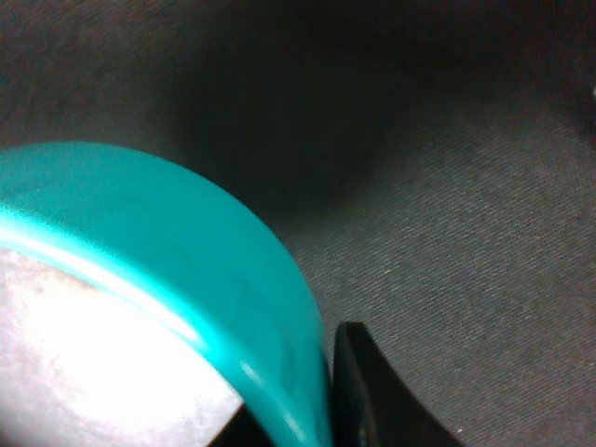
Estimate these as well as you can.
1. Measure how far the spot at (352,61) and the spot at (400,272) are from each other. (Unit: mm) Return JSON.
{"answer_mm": 99}
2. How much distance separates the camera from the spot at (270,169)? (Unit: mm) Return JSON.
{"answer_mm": 257}
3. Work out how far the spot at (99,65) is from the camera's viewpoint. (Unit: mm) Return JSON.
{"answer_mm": 247}
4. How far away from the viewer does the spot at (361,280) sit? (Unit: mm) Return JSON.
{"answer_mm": 269}
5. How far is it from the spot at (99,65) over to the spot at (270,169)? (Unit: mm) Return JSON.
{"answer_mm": 86}
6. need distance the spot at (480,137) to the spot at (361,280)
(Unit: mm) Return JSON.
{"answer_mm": 84}
